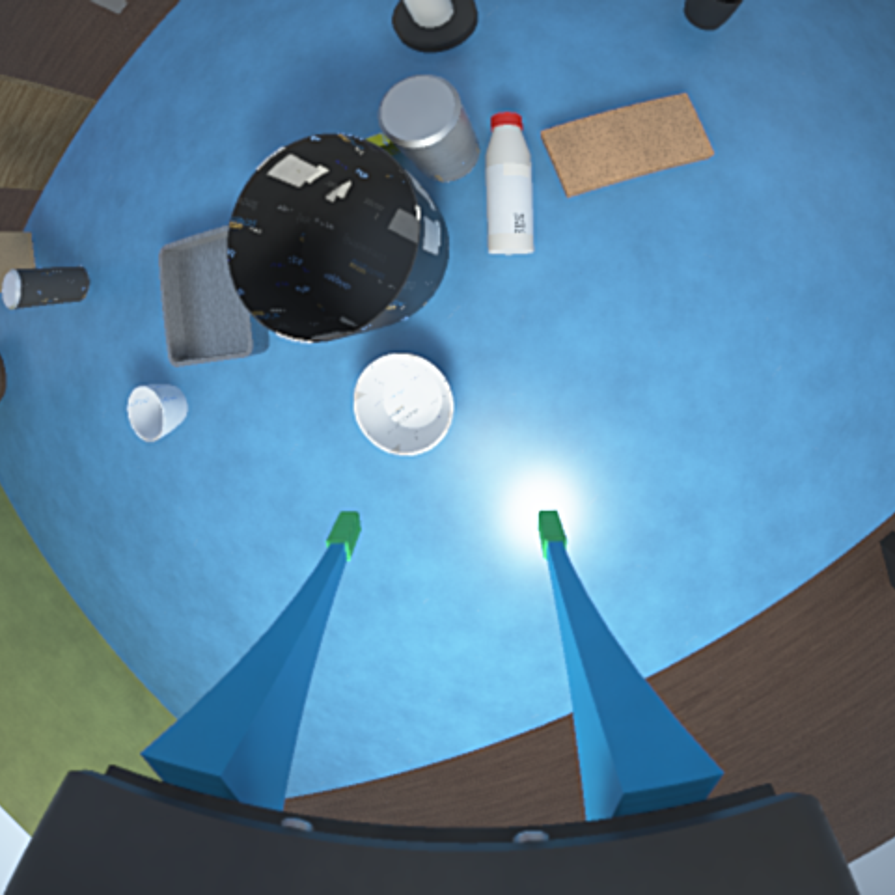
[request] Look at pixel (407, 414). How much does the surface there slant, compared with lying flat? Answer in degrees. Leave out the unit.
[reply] 1
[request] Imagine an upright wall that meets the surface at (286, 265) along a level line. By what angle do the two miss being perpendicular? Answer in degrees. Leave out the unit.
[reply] 88
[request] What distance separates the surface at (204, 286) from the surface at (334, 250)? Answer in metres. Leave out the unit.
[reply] 0.178
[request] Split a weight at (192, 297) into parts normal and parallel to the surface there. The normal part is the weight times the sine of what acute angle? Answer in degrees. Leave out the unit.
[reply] 90
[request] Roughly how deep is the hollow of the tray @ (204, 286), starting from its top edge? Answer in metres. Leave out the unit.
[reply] 0.030
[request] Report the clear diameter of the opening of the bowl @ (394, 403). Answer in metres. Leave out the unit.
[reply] 0.095
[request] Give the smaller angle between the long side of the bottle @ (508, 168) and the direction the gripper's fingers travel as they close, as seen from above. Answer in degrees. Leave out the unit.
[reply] 90
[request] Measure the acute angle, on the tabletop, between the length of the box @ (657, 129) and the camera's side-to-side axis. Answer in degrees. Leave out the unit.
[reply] 22
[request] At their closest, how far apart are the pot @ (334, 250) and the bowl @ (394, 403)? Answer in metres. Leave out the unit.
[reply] 0.027
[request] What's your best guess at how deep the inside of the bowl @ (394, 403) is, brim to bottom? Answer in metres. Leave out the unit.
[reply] 0.036
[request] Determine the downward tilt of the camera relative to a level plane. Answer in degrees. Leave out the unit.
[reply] 70
